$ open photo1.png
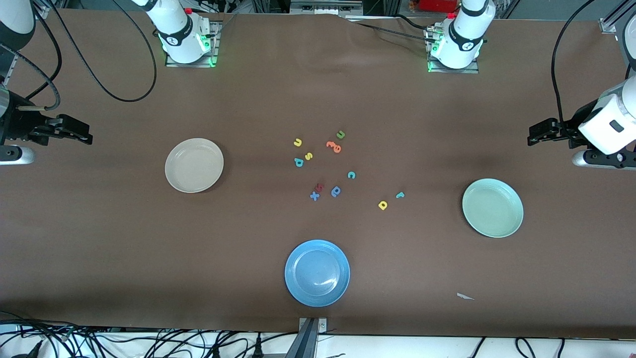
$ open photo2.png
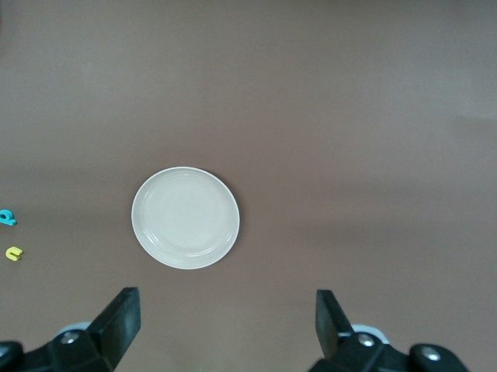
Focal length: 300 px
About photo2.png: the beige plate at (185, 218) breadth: 20.0 centimetres
